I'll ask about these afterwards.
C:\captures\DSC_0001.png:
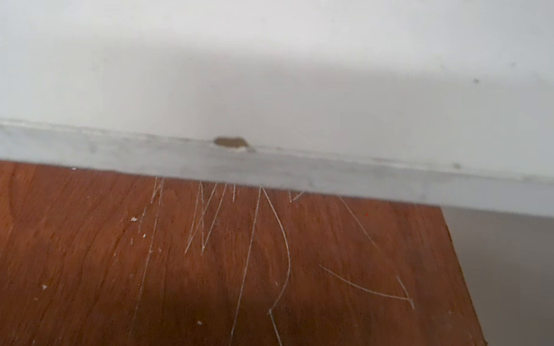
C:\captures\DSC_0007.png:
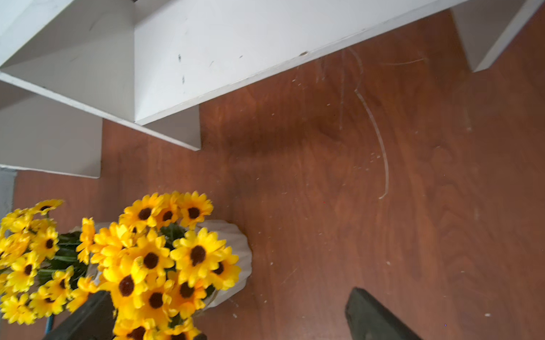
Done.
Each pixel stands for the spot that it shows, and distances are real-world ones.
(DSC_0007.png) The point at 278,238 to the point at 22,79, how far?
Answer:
0.275 m.
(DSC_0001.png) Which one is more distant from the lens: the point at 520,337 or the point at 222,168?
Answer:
The point at 520,337.
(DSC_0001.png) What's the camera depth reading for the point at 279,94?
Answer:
0.077 m.
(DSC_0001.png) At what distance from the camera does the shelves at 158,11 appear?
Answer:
0.084 m.
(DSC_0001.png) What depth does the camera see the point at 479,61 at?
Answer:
0.096 m.
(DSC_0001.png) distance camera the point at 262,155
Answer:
0.068 m.
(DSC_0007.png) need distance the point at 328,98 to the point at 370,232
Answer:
0.145 m.
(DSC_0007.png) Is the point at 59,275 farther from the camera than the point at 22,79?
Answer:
Yes.
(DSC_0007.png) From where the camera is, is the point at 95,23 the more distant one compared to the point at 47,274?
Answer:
No.
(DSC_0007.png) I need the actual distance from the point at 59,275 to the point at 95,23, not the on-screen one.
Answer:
0.270 m.
